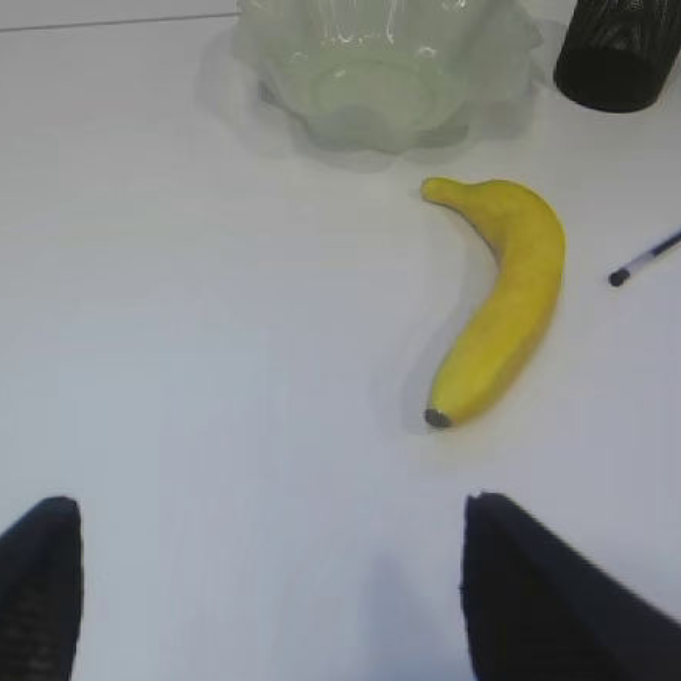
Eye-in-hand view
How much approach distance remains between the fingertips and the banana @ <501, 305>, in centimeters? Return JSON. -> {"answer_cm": 29.3}
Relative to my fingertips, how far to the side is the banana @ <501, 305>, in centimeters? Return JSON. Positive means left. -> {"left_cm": -12.6}
